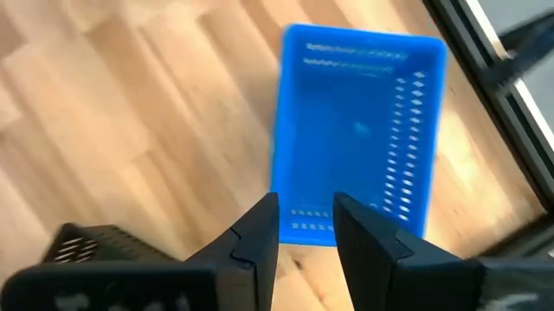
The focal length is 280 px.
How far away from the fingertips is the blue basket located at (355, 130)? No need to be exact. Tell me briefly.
The blue basket located at (355, 130) sits 17 cm from the gripper's fingertips.

